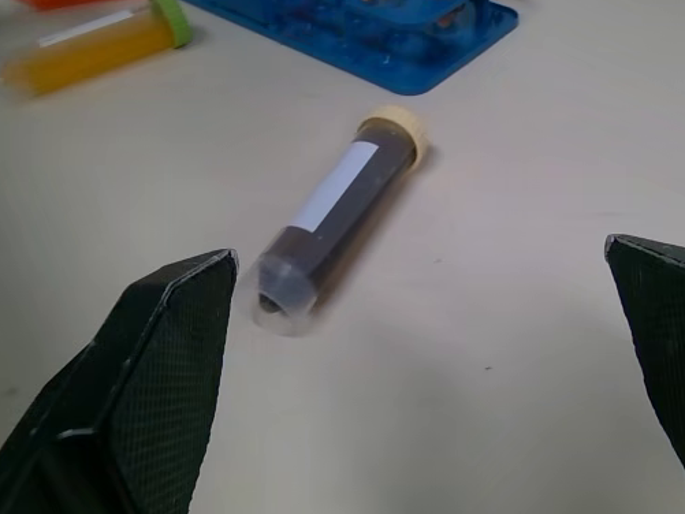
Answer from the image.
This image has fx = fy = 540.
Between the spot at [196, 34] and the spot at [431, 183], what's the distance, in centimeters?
21.7 cm
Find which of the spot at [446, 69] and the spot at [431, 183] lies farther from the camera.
the spot at [446, 69]
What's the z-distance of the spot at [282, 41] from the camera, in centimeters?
35.5 cm
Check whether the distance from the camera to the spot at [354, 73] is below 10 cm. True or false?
false
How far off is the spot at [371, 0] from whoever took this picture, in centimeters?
30.5 cm
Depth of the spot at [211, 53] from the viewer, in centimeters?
34.9 cm
